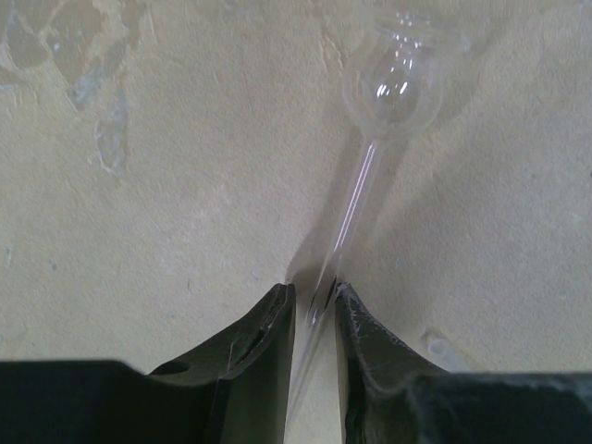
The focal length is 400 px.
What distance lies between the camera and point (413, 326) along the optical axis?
0.479 feet

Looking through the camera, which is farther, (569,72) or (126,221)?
(126,221)

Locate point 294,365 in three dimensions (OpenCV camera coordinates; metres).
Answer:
(0.000, 0.058, 0.161)

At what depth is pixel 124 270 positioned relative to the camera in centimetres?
17.2

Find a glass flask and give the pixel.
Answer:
(395, 87)

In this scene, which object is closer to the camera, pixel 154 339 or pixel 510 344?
pixel 510 344

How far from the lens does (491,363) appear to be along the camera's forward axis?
0.141 meters

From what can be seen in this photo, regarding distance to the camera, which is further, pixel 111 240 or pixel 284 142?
pixel 111 240

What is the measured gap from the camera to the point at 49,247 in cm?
17.9

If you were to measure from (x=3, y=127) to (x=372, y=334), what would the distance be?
17.1cm

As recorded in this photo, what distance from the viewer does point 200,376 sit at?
0.068 metres

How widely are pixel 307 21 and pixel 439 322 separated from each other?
11.7 centimetres

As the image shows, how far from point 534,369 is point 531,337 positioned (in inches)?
0.52

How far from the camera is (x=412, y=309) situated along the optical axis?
0.476 ft

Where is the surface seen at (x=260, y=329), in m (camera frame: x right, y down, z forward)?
(-0.008, 0.026, 0.096)

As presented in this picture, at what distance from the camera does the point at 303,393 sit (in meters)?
0.163

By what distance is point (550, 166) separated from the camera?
4.87 inches

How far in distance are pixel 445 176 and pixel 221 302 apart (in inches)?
3.93
